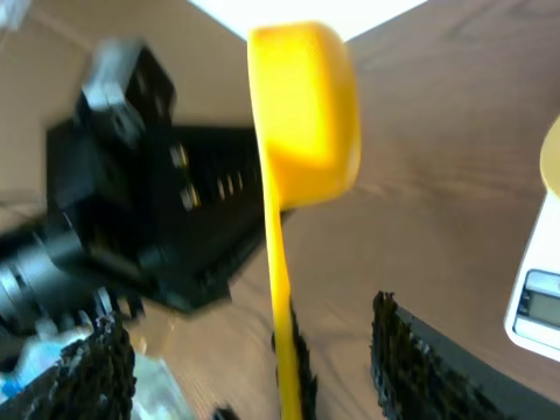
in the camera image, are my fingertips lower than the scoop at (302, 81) Yes.
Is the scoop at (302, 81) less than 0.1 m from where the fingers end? Yes.
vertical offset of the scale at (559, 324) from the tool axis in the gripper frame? Down by 0.123 m.
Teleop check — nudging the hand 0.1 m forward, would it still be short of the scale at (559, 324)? Yes.
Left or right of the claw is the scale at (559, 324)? right
